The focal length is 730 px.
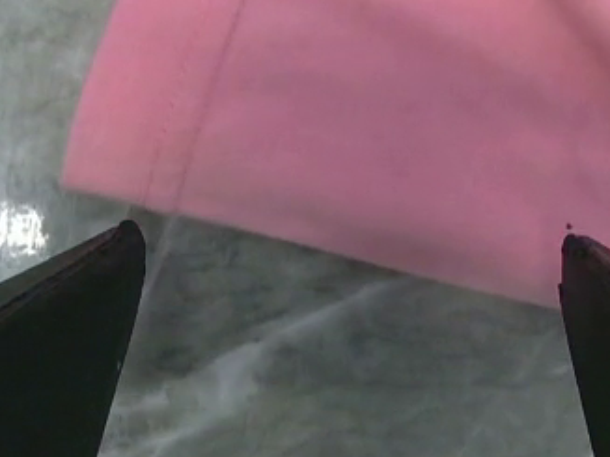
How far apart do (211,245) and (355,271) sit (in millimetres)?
34

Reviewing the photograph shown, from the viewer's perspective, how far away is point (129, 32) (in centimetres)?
15.2

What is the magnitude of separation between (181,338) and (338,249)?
4.1 centimetres

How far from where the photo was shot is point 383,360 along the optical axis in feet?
0.592

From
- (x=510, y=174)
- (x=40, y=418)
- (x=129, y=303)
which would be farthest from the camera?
(x=510, y=174)

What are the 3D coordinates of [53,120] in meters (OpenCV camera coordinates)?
(-0.052, -0.023, 0.156)

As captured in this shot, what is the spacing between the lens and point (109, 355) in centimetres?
14.0

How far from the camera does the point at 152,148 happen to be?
160mm

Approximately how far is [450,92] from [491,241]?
0.038m

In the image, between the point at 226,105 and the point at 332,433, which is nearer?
the point at 226,105

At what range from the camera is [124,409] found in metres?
0.177

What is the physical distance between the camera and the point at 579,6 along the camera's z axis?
0.525 ft

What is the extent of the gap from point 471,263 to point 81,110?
9.5 cm

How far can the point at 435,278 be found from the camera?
176 millimetres

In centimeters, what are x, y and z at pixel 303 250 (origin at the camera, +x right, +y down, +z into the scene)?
(0.0, 0.5, 17.0)

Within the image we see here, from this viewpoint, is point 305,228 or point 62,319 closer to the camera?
point 62,319

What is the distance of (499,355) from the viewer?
18.4 centimetres

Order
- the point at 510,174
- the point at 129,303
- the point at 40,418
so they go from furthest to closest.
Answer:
the point at 510,174 > the point at 129,303 > the point at 40,418

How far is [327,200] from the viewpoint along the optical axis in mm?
167

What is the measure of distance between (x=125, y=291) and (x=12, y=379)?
1.70 inches

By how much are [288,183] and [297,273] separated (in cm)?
2.1

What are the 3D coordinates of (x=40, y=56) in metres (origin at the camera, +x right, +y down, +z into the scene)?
(-0.054, -0.035, 0.152)

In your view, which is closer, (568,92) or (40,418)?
(40,418)
